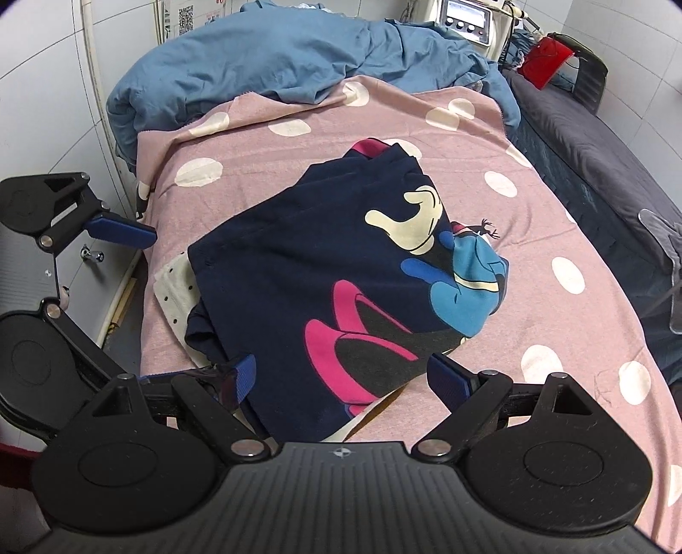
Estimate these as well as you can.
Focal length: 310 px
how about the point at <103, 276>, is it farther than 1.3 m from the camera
no
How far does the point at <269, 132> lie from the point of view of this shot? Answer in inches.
about 18.2 in
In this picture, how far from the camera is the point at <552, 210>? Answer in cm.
about 47.7 cm
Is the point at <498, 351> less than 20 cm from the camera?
no
